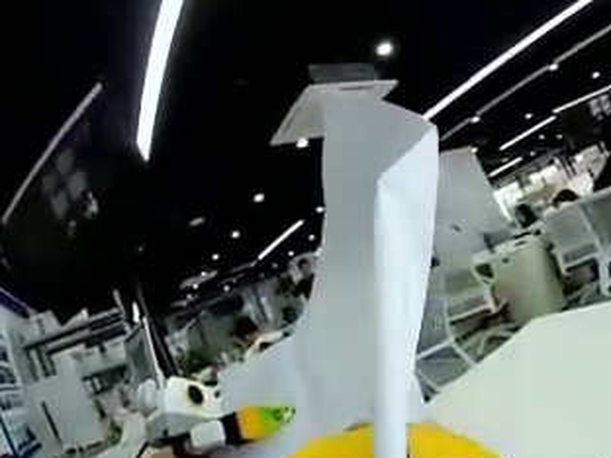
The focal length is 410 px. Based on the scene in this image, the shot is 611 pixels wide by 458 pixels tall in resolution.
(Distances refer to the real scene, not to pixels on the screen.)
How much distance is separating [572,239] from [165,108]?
3634mm

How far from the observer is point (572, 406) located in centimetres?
45.5

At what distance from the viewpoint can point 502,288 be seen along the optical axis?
333.1 centimetres

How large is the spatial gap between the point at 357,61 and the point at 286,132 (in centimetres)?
91.3

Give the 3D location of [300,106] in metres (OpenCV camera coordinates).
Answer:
(-0.064, -1.005, 3.307)

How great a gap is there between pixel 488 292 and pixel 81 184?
125.02 inches

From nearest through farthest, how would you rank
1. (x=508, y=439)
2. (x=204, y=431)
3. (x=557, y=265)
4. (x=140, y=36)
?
(x=204, y=431) → (x=508, y=439) → (x=140, y=36) → (x=557, y=265)

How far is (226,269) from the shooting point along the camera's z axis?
227.88 inches

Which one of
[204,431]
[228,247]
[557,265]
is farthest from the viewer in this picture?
[228,247]

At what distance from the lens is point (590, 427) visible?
38.0cm

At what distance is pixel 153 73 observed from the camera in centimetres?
223.2

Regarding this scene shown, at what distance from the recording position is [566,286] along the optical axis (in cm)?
328.4

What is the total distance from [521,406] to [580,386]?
0.102 m

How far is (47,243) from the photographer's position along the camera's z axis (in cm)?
91.6

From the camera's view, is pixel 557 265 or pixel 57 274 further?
pixel 557 265

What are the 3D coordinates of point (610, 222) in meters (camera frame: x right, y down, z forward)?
(1.465, -0.044, 1.607)

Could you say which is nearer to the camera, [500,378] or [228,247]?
[500,378]

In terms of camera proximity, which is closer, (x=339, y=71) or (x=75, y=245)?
(x=75, y=245)

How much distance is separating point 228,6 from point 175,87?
0.843 m

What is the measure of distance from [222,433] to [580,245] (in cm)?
352.0

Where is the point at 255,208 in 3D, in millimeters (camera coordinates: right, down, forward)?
(-709, -288, 5790)

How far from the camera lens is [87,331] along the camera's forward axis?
4609mm

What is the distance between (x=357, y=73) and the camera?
10.745 feet
